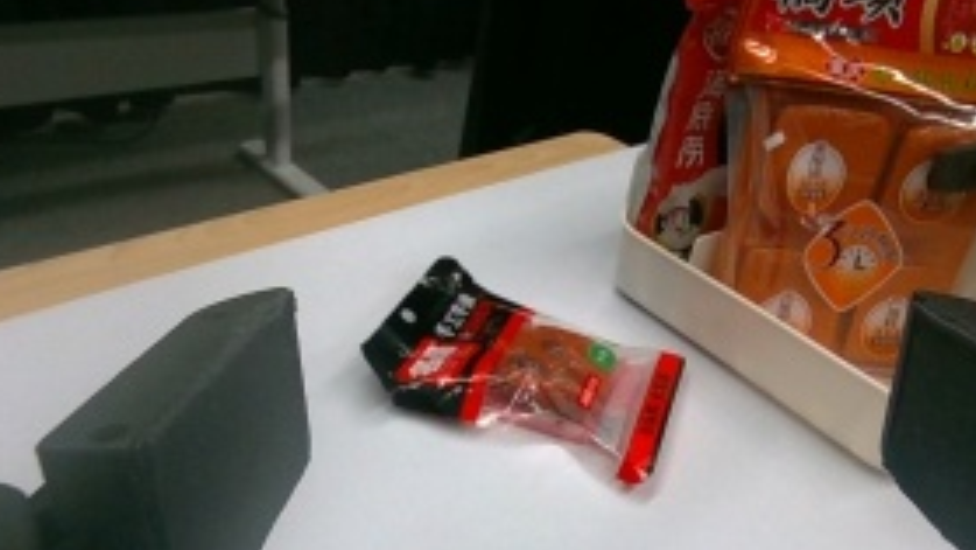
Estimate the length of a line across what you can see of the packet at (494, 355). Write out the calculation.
Physical size: about 15.0 cm
Endpoints: (387, 319), (666, 413)
Size in pixels = sqrt((666 - 387)^2 + (413 - 319)^2) = 294 px
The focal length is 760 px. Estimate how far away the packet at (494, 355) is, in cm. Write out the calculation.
Depth = focal length * physical size / size in pixels = 760 * 15.0 / 294 = 38.8 cm
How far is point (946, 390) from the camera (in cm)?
8.7
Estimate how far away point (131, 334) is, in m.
0.38
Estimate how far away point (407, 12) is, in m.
2.47
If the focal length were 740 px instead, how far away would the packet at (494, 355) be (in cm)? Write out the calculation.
Depth = focal length * physical size / size in pixels = 740 * 15.0 / 294 = 37.8 cm
